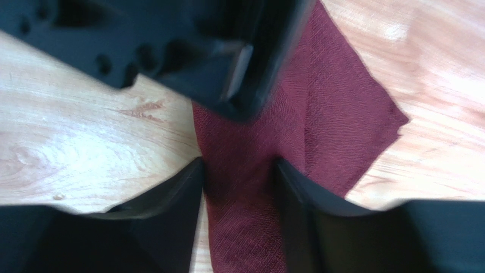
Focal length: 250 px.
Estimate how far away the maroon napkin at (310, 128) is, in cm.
17.0
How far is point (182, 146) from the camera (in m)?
0.15
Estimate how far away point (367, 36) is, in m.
0.17
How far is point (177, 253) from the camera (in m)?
0.09
